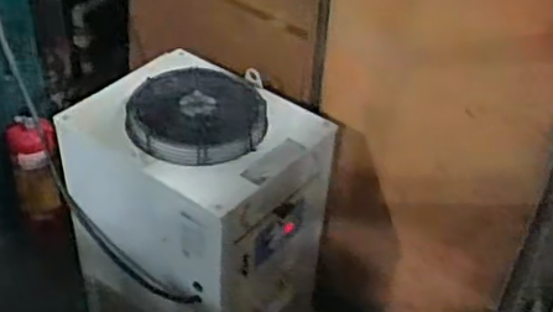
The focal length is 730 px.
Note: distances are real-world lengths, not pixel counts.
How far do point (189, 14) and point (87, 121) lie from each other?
1.618 ft

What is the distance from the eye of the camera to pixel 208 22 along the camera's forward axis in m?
1.849

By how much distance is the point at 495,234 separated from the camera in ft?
5.556

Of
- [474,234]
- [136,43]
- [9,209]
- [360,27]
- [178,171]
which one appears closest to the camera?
[178,171]

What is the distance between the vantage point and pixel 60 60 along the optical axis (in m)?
2.543

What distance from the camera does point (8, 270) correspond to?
2.327 meters

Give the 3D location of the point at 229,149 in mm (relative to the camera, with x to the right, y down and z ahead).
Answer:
(-94, -13, 1458)

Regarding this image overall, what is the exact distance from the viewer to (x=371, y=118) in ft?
5.406

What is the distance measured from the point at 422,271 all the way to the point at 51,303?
1250mm

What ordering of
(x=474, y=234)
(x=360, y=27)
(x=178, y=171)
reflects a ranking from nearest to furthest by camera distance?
(x=178, y=171), (x=360, y=27), (x=474, y=234)

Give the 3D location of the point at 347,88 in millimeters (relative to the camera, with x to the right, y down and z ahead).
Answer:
(157, -148, 1637)

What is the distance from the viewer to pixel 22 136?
207.6 cm

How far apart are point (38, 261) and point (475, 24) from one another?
1597mm

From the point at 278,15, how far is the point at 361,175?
0.413 m

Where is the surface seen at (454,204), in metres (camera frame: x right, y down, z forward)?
(0.415, 0.115, 1.692)

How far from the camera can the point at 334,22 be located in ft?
5.171

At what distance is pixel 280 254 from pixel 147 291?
0.318m

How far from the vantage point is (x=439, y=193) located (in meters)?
1.684

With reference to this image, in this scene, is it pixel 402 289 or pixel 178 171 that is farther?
pixel 402 289

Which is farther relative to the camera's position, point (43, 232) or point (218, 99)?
point (43, 232)

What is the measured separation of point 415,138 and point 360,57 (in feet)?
0.721

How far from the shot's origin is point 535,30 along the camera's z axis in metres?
1.297

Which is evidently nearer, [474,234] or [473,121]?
[473,121]
